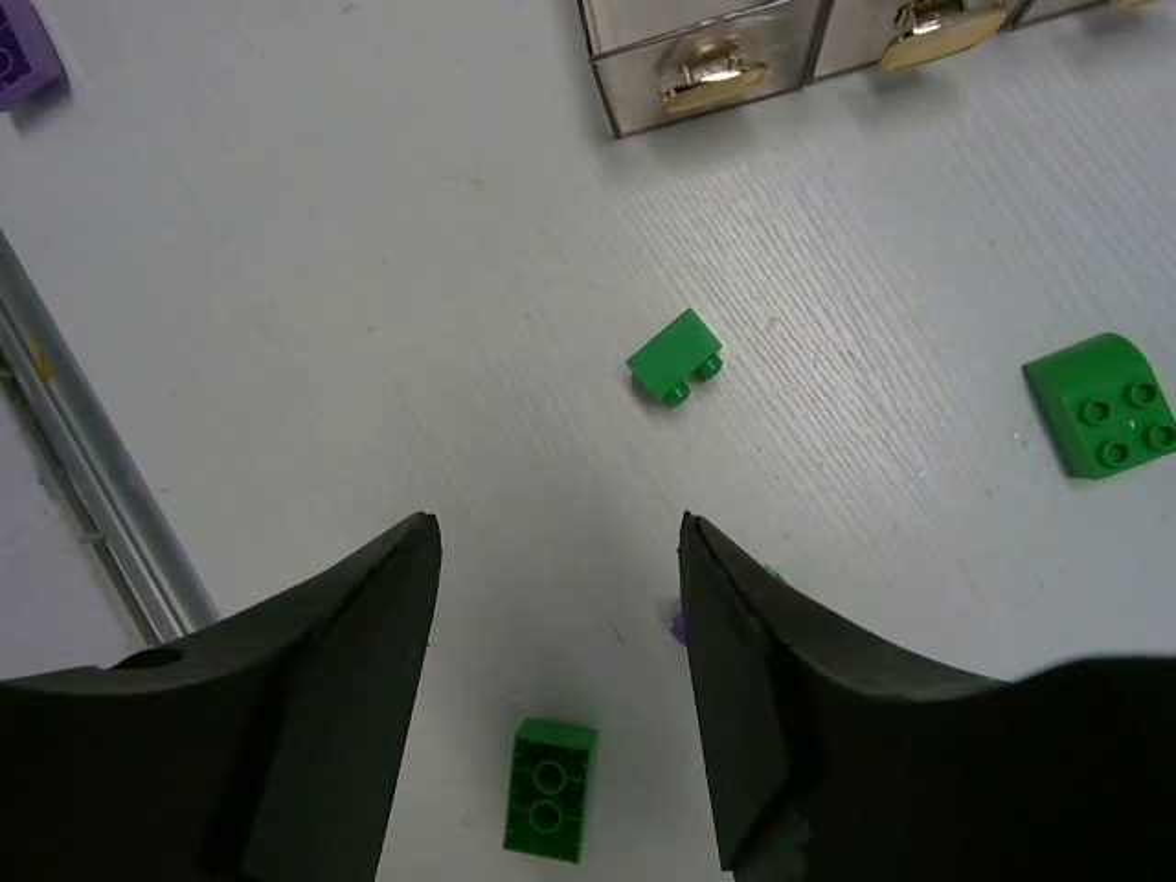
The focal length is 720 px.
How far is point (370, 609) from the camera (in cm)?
10.3
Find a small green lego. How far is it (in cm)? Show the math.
Location: (1105, 408)
Endpoints: (1077, 344), (1129, 468)
Size in the image = sqrt((1129 - 1077)**2 + (468 - 344)**2) = 134 px
Physical size ~ 4.9 cm
Distance = focal length * physical size / size in the image = 720 * 4.9 / 134 = 26.3 cm
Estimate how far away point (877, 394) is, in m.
0.286
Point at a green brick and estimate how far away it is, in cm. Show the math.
Location: (554, 752)
Endpoints: (510, 785), (587, 795)
Size in the image = sqrt((587 - 510)**2 + (795 - 785)**2) = 78 px
Physical size ~ 3.2 cm
Distance = focal length * physical size / size in the image = 720 * 3.2 / 78 = 29.5 cm
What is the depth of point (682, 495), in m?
0.298
